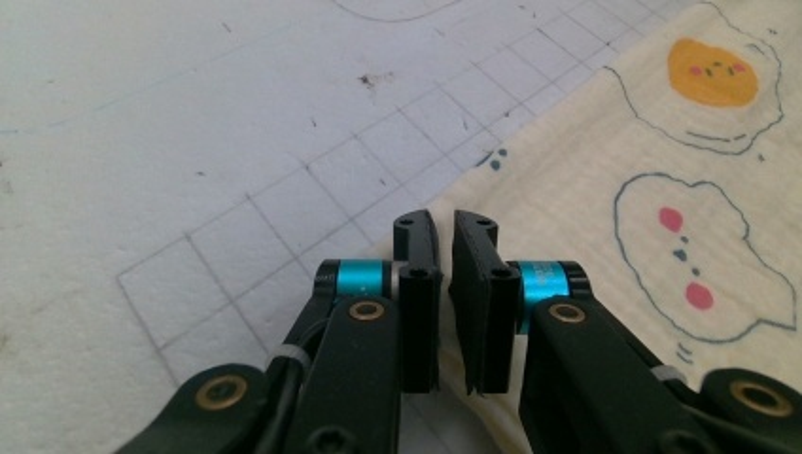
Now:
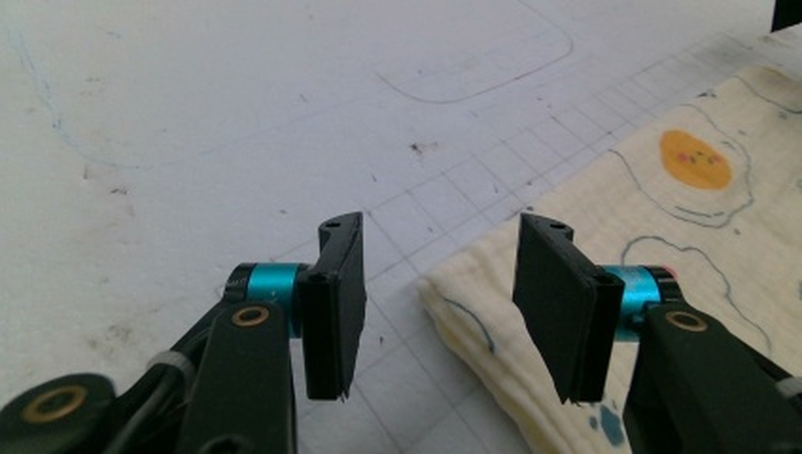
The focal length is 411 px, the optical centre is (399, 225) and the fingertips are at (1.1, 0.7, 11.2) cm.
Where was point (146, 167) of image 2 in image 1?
[28, 130]
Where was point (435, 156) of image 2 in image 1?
[391, 88]
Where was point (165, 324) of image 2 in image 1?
[52, 325]
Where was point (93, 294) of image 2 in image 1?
out of view
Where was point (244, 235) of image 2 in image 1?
[153, 207]
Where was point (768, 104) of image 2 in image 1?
out of view
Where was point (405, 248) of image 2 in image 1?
[351, 207]
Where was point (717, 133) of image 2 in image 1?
[741, 35]
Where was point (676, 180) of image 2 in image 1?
[686, 100]
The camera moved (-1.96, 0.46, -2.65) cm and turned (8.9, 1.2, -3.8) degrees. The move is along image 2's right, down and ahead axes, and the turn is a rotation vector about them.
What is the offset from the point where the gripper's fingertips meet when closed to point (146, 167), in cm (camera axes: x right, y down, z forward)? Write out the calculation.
Match in image 1: (28, 130)
Lens distortion: small
With the camera's turn undone = (28, 130) rotated by (-8.9, -1.2, 3.8) degrees = (28, 170)
Parallax in x = 28 - 146 = -118 px
Pixels from centre = 28 - 399 = -371 px
Depth = (focal length · move right - pixels from centre · move ahead) / parallax = (411 · (-1.96) - (-371) · (-2.65)) / (-118) = (-805.56 - 983.15) / (-118) = -1788.71 / (-118) = 15.2 cm
Right of the camera = (x - centre x) · depth / focal length = (146 - 399) · 15.2 / 411 = -9.4 cm
Down from the camera = (y - centre y) · depth / focal length = (167 - 225) · 15.2 / 411 = -2.1 cm
From the fingertips = (right, down, depth) - fingertips = (-9.4, -2.1, 15.2) - (1.1, 0.7, 11.2) = (-10.5, -2.8, 4.0) cm
Between the fingers? no
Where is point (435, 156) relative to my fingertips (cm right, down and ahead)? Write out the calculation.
Match in image 1: (391, 88)
Lens distortion: small
With the camera's turn undone = (391, 88) rotated by (-8.9, -1.2, 3.8) degrees = (390, 155)
Parallax in x = 390 - 435 = -45 px
Pixels from centre = 390 - 399 = -9 px
Depth = (focal length · move right - pixels from centre · move ahead) / parallax = (411 · (-1.96) - (-9) · (-2.65)) / (-45) = (-805.56 - 23.85) / (-45) = -829.41 / (-45) = 18.4 cm
Right of the camera = (x - centre x) · depth / focal length = (435 - 399) · 18.4 / 411 = 1.6 cm
Down from the camera = (y - centre y) · depth / focal length = (156 - 225) · 18.4 / 411 = -3.1 cm
From the fingertips = (right, down, depth) - fingertips = (1.6, -3.1, 18.4) - (1.1, 0.7, 11.2) = (0.5, -3.8, 7.2) cm
Between the fingers? no
